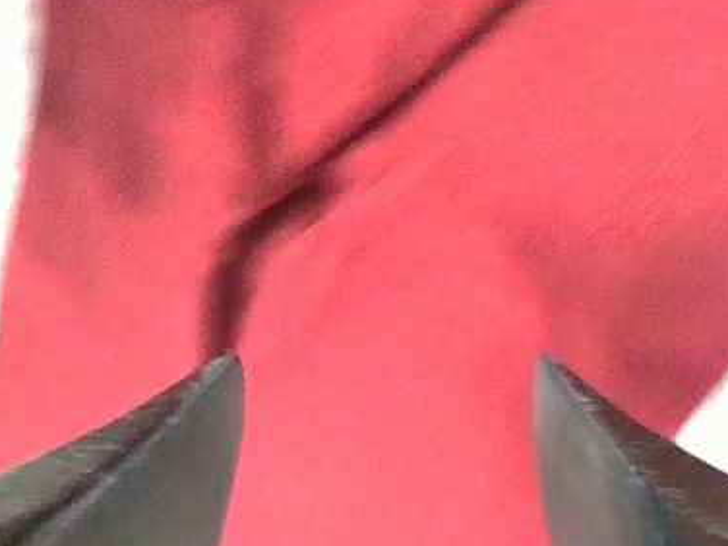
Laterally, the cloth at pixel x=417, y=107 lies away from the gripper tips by 0.6 cm right.
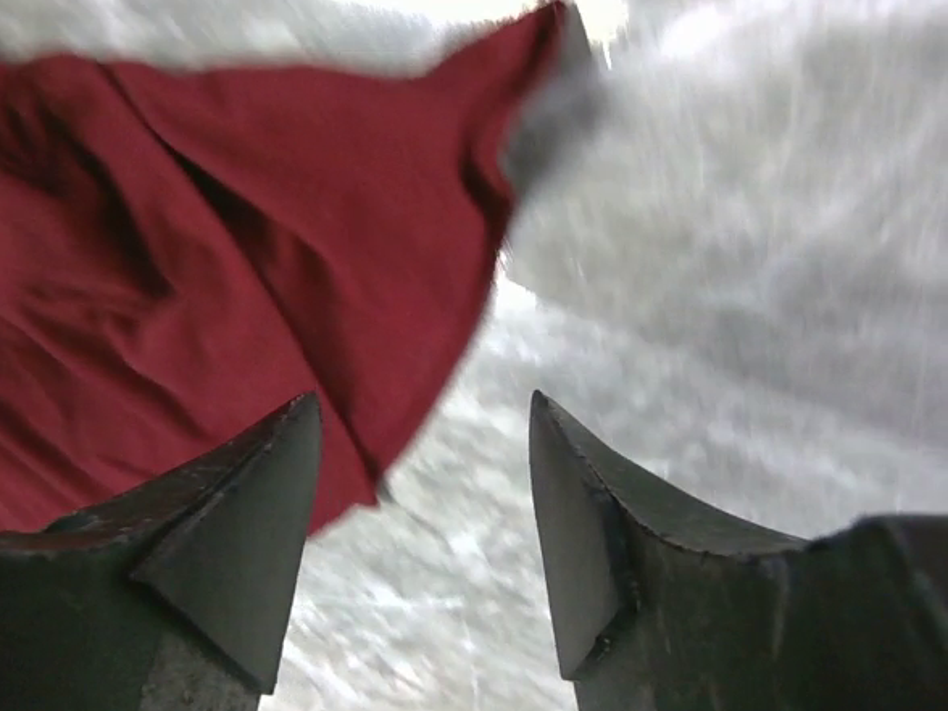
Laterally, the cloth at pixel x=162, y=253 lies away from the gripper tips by 9.4 cm left.
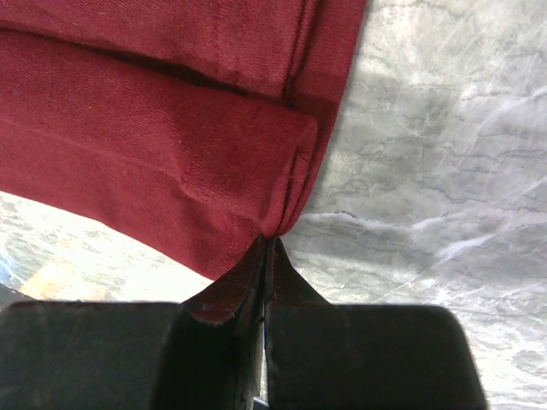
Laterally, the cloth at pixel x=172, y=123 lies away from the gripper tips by 2.6 cm left.
